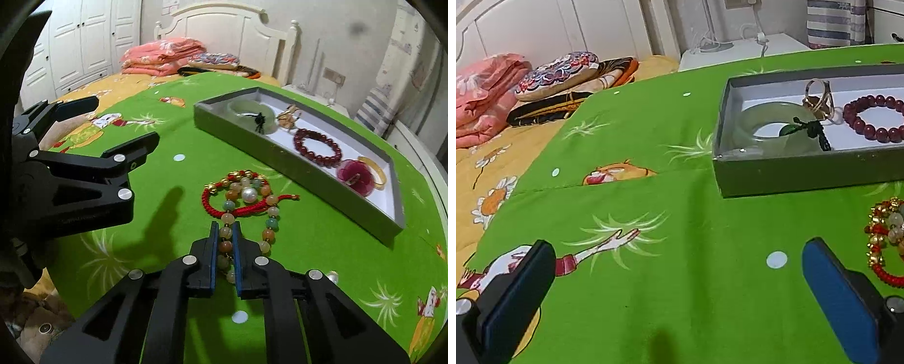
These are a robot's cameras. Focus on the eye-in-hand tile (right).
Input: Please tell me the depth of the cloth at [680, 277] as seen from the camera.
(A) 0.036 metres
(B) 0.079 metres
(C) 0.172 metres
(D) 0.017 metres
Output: (C) 0.172 metres
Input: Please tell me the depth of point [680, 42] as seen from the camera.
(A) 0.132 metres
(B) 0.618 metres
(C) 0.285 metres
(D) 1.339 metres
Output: (D) 1.339 metres
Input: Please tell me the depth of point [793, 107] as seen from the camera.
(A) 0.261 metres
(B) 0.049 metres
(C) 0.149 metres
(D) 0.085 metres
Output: (A) 0.261 metres
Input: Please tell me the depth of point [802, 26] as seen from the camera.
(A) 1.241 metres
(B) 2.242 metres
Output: (A) 1.241 metres
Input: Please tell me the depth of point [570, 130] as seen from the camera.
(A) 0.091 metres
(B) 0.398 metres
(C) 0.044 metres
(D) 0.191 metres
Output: (B) 0.398 metres
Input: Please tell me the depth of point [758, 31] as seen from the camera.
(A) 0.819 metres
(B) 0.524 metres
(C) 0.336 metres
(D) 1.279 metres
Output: (D) 1.279 metres
